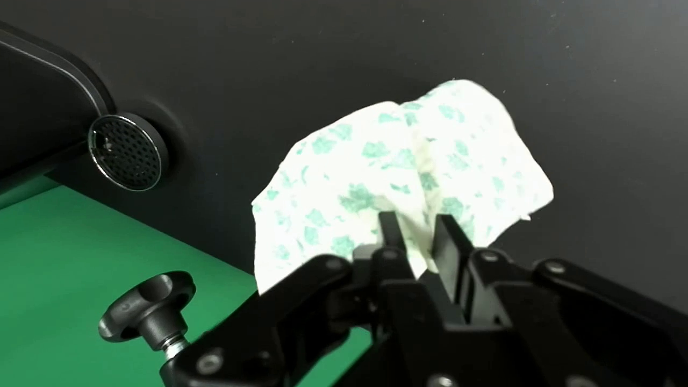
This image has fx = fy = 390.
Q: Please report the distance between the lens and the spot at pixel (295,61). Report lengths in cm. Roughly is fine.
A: 38 centimeters
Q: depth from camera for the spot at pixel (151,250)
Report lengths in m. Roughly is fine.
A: 0.73 meters
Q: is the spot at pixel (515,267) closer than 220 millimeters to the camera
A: yes
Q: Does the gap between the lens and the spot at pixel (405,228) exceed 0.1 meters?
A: yes
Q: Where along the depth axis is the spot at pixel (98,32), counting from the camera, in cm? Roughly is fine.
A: 42 centimeters
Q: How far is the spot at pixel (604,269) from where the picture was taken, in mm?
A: 415 millimeters
